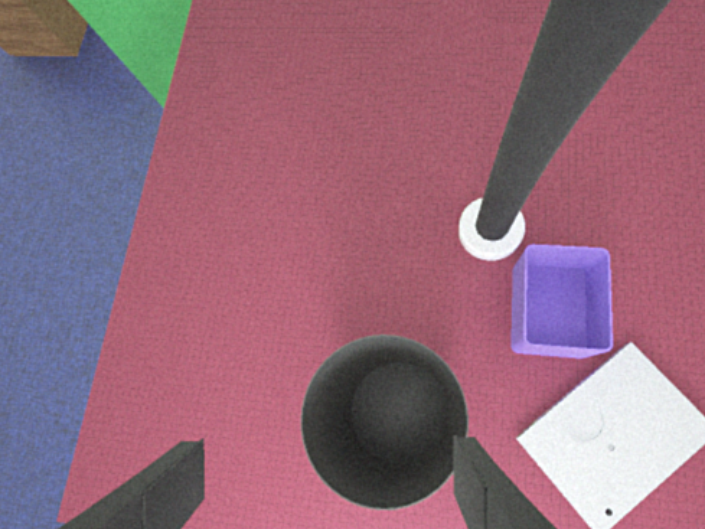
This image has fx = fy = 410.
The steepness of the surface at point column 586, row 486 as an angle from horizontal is 0°.
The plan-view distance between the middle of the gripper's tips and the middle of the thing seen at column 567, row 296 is 0.24 metres.
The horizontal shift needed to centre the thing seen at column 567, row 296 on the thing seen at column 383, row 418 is 0.25 metres.
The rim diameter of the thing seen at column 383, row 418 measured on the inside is 0.13 metres.
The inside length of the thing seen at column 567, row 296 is 0.12 metres.
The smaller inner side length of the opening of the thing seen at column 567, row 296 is 0.09 metres.
